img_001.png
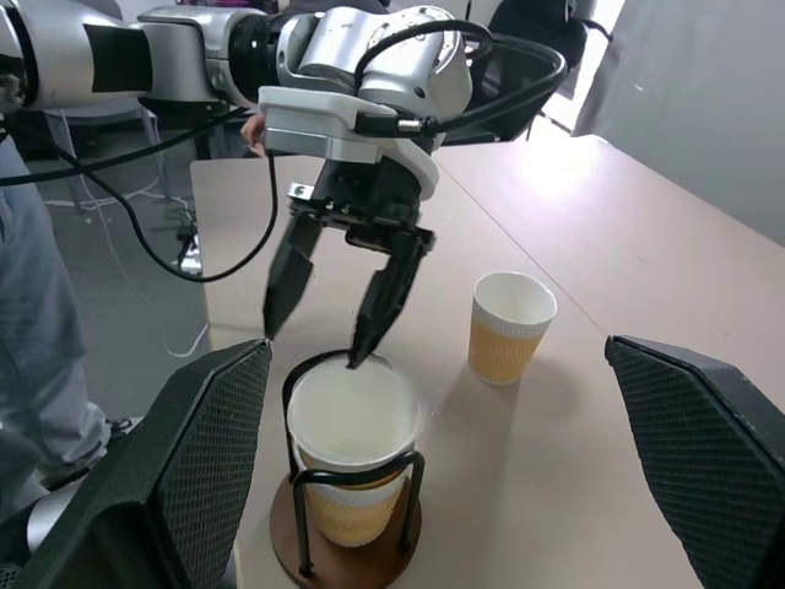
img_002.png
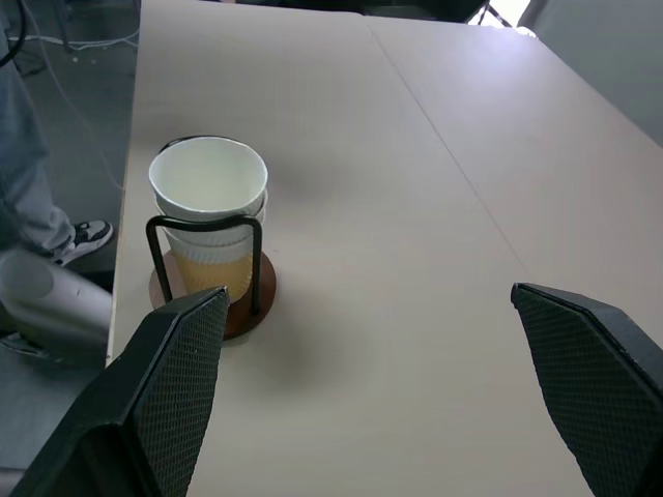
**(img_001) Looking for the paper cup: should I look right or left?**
Right.

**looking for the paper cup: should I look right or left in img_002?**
Left.

